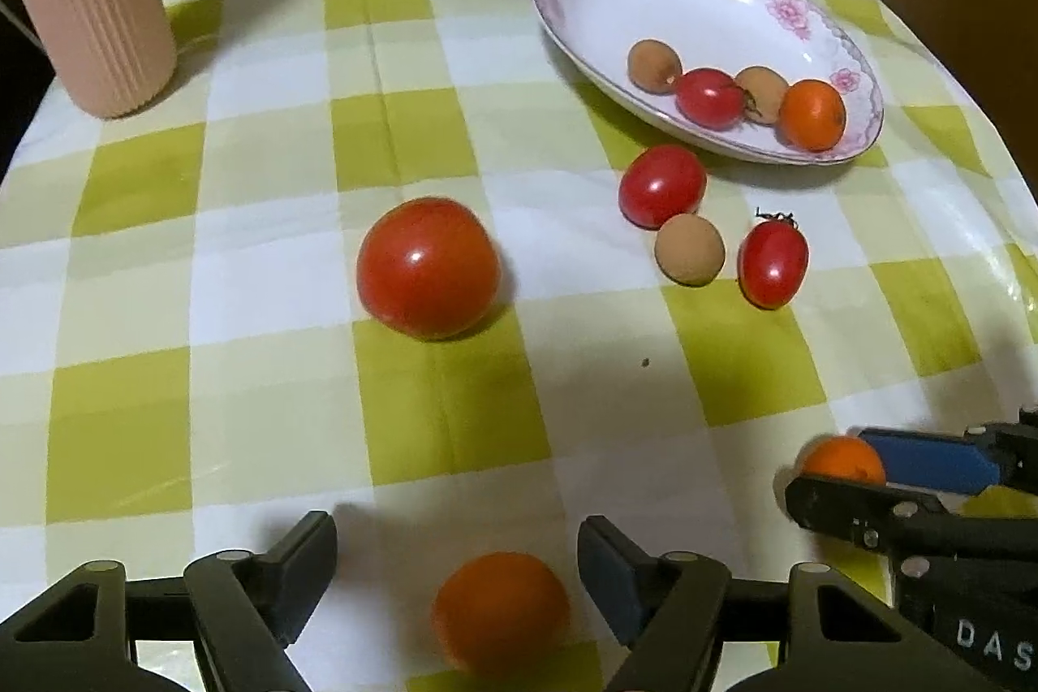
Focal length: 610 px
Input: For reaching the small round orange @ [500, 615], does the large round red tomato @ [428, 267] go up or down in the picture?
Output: down
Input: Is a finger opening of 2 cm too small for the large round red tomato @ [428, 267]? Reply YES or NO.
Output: YES
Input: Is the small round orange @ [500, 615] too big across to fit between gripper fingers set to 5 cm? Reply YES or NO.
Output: NO
